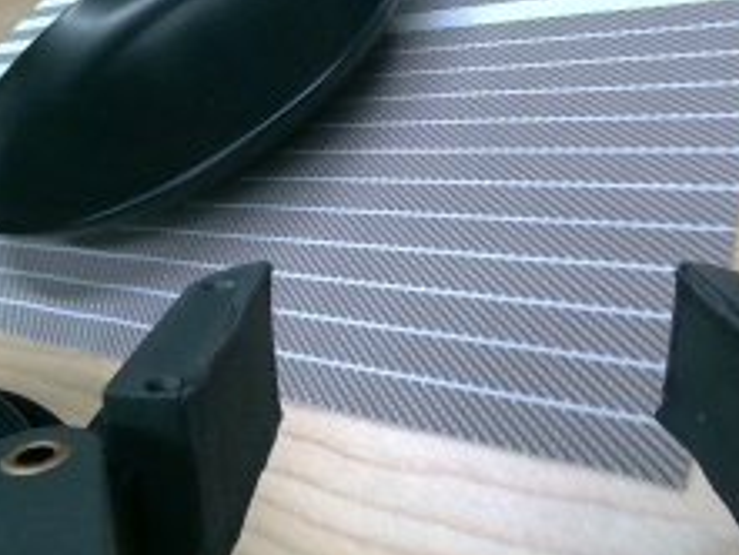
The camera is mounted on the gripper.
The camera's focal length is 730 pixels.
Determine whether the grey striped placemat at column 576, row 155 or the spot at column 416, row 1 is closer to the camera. The grey striped placemat at column 576, row 155.
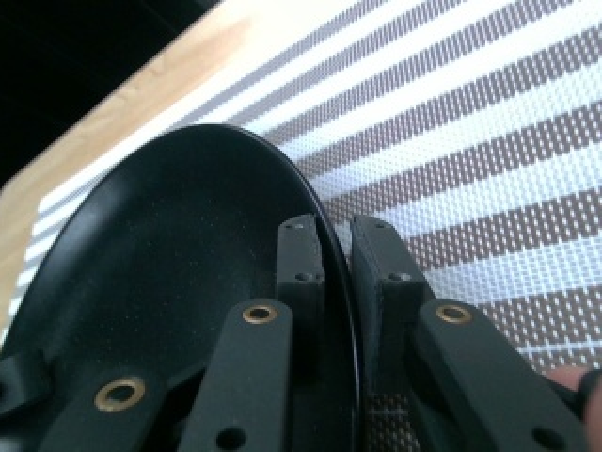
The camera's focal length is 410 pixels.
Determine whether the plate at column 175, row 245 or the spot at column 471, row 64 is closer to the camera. The spot at column 471, row 64.
